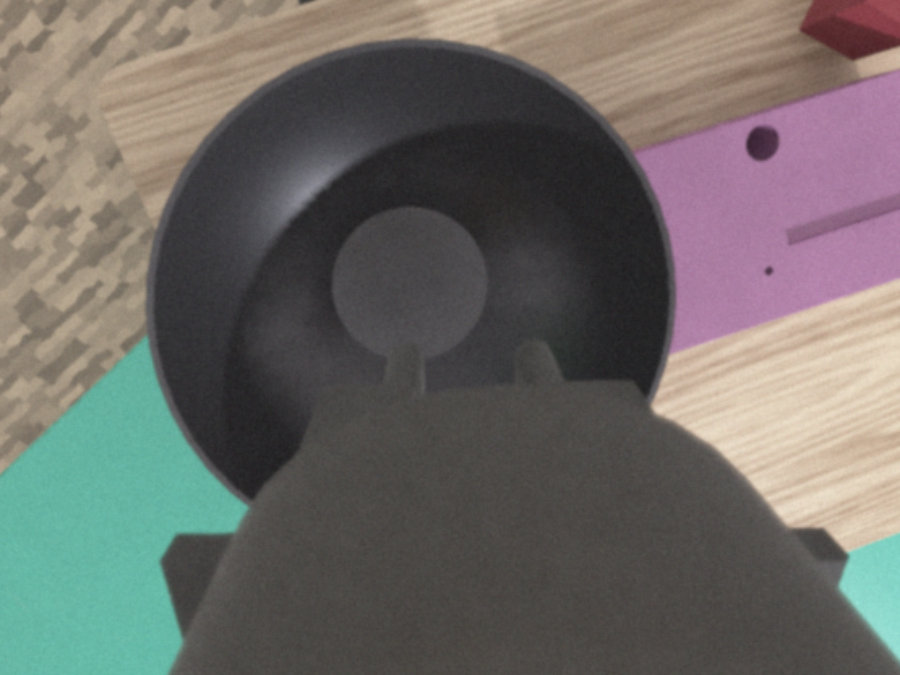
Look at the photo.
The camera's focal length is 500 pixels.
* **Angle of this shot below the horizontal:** 73 degrees
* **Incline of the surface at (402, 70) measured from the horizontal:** 75 degrees
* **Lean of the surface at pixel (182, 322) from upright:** 14 degrees
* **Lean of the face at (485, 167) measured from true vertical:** 43 degrees
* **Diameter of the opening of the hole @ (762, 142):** 1.9 cm
